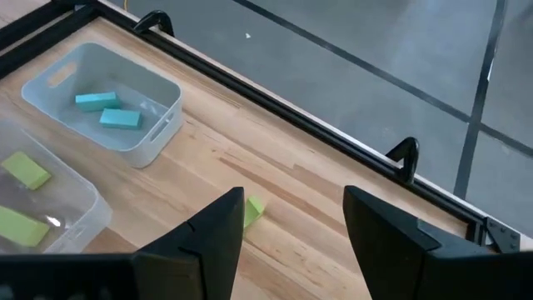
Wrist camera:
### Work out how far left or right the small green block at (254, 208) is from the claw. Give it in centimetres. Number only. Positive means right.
-3.8

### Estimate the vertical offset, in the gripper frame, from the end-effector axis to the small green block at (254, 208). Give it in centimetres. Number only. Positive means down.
17.3

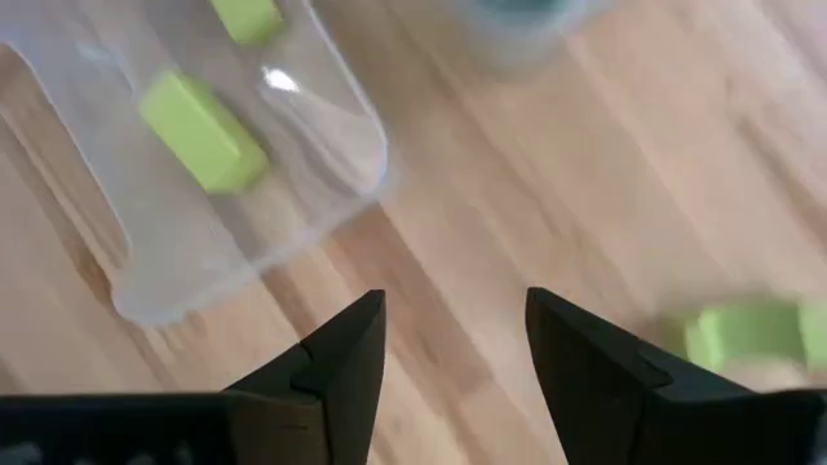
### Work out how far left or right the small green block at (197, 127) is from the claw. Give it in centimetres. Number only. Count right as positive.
-12.9

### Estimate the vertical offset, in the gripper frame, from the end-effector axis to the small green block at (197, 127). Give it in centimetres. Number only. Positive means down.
-3.1

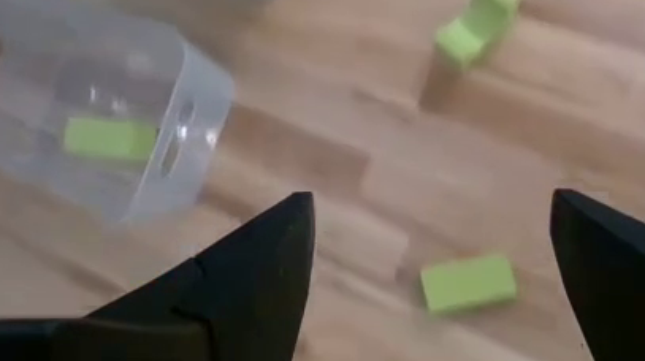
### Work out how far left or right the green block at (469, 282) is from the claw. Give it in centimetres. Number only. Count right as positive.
4.2

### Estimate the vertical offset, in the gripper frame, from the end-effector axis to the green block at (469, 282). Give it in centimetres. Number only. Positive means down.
16.8

